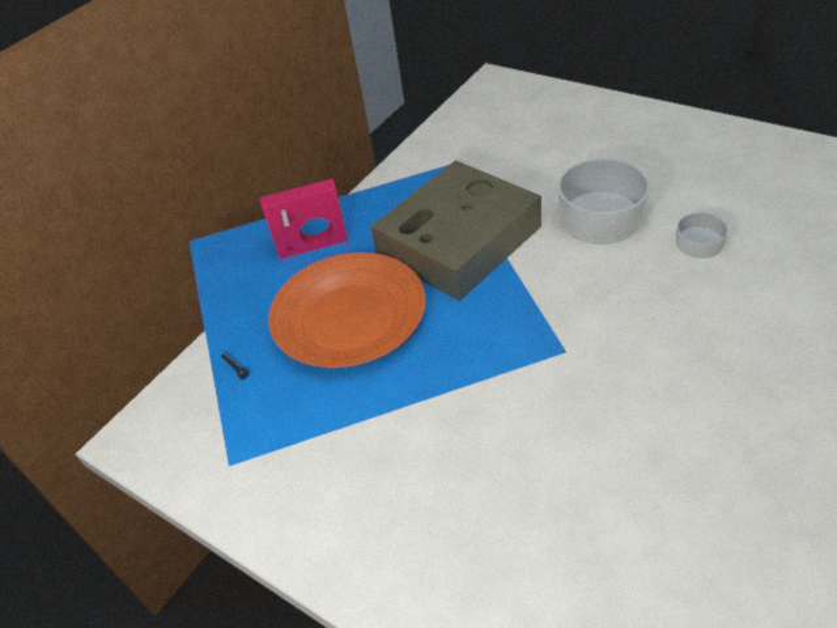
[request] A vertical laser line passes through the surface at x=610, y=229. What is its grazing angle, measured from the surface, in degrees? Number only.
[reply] 7
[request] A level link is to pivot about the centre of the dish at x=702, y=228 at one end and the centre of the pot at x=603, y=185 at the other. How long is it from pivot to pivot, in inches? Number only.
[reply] 6
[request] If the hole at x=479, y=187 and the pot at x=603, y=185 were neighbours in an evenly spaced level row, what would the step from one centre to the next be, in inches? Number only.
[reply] 7
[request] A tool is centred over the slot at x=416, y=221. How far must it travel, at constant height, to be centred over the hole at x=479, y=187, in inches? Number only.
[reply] 4
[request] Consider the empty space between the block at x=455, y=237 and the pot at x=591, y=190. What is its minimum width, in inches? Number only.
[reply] 1
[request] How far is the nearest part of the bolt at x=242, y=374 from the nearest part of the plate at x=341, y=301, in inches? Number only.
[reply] 2
